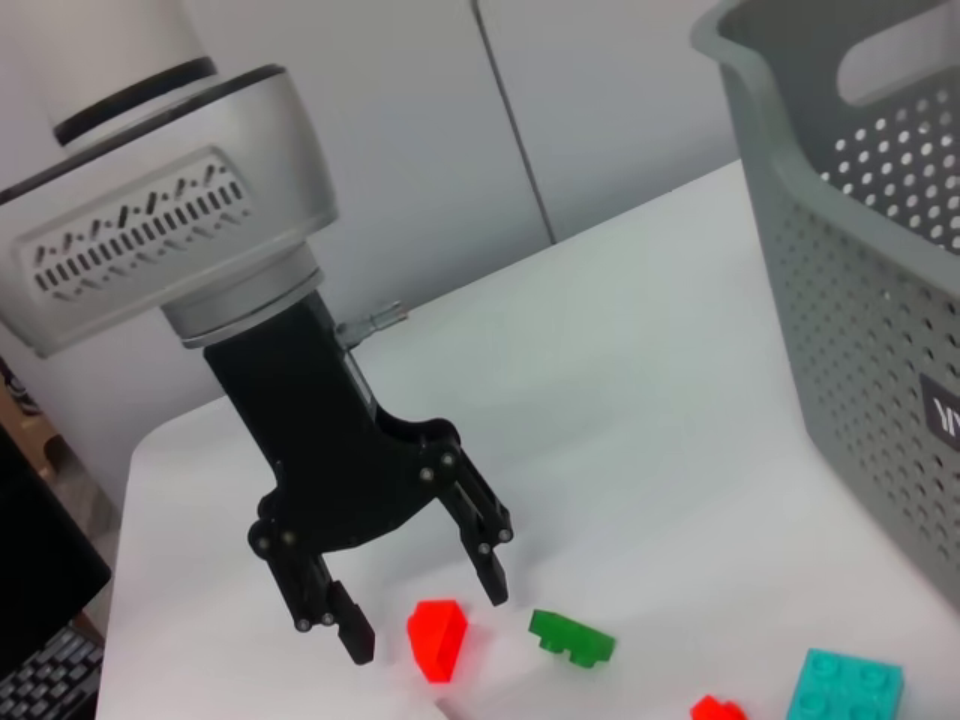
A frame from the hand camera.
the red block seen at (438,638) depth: 15 inches
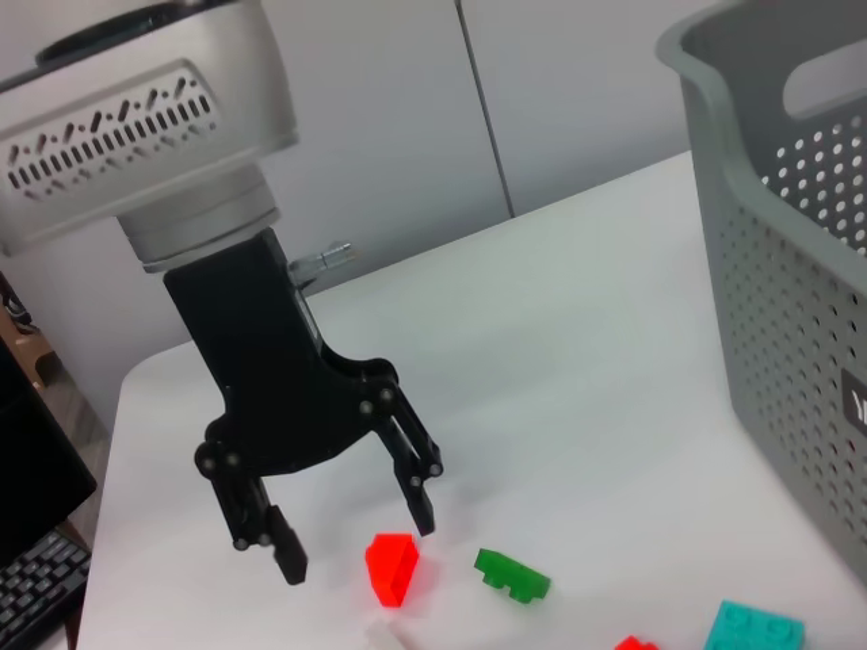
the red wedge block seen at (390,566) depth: 15 inches
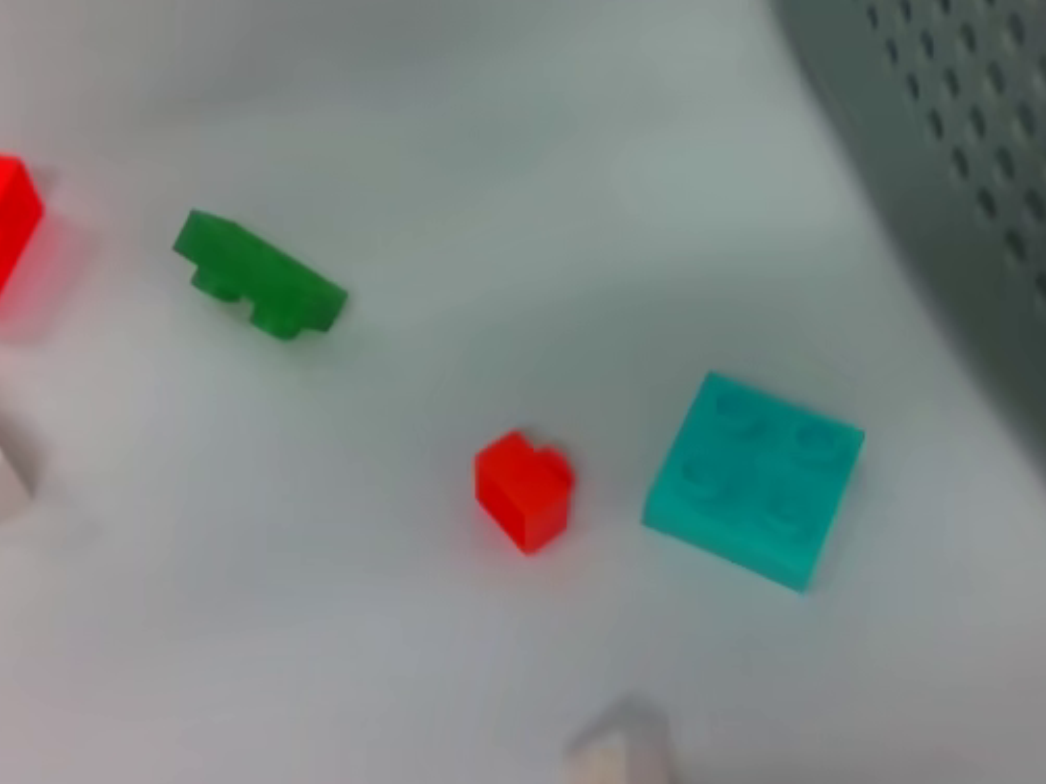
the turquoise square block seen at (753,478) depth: 9 inches
